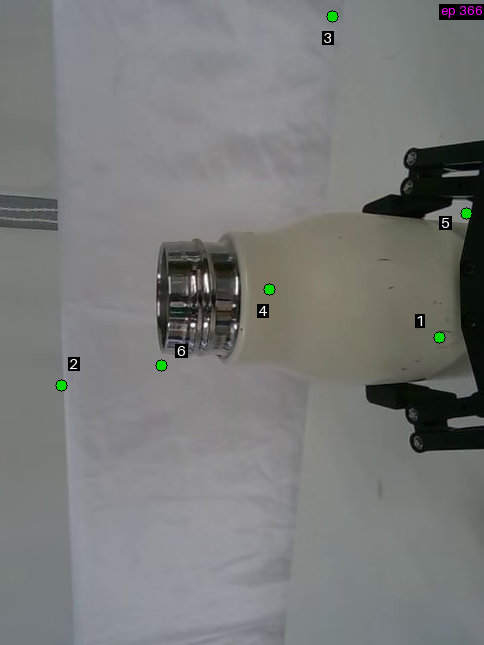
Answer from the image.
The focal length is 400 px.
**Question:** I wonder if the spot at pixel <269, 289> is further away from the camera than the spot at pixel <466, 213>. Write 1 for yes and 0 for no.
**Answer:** 0

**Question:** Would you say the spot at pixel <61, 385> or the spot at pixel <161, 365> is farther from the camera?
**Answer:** the spot at pixel <61, 385>

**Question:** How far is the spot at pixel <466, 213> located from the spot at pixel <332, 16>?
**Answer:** about 381 millimetres

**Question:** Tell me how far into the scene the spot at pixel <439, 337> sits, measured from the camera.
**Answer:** about 141 millimetres

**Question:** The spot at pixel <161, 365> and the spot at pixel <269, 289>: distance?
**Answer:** about 419 millimetres

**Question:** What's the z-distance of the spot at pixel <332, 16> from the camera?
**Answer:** about 497 millimetres

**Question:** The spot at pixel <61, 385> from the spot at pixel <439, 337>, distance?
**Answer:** about 746 millimetres

